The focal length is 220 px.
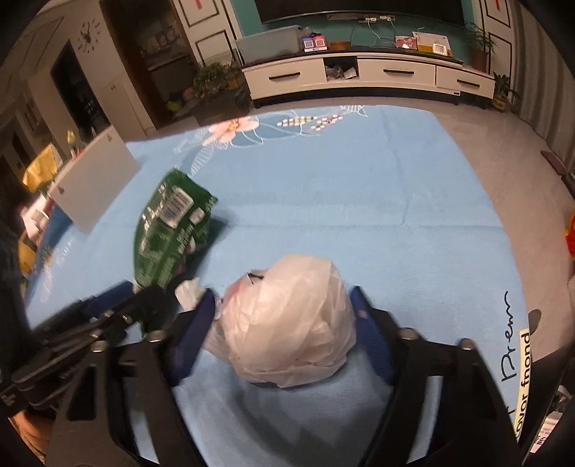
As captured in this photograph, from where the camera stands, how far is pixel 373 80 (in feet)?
3.99

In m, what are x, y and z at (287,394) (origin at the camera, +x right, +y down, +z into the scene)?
(0.002, 0.098, 0.108)

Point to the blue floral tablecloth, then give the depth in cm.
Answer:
[359,198], 18.9 cm

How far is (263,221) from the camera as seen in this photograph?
0.654 ft

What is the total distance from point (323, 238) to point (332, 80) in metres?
1.62

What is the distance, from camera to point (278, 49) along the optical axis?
1.22 metres

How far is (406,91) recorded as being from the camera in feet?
3.99

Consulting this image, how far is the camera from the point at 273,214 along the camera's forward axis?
0.20m

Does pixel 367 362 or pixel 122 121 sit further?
pixel 122 121

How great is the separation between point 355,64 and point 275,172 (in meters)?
1.55

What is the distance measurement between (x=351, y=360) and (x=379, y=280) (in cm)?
5.7

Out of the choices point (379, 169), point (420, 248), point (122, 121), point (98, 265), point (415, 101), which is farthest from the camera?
point (122, 121)

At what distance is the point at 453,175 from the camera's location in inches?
6.98

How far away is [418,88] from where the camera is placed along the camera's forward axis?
113.7 centimetres

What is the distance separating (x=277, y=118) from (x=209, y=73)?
168.3cm

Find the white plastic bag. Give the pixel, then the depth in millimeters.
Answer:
(287, 323), 82 millimeters

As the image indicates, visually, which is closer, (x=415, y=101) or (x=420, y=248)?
(x=420, y=248)

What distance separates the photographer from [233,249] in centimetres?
18.7

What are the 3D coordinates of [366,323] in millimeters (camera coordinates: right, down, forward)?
(36, 40, 87)
